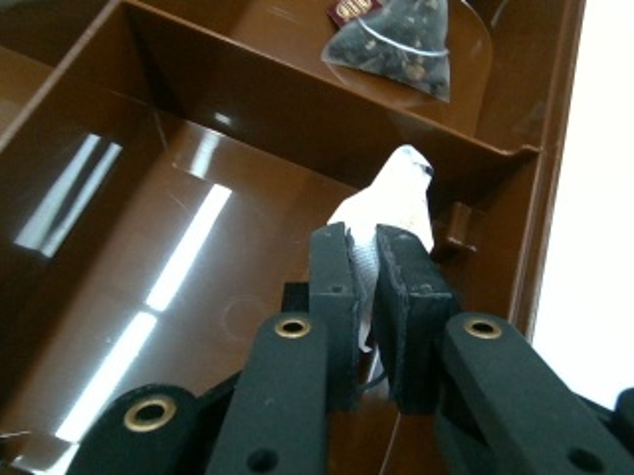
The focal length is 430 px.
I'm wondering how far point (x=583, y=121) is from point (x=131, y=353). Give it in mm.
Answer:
211 mm
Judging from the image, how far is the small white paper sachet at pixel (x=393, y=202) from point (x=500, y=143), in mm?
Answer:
61 mm
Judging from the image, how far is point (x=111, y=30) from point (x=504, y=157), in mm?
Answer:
116 mm
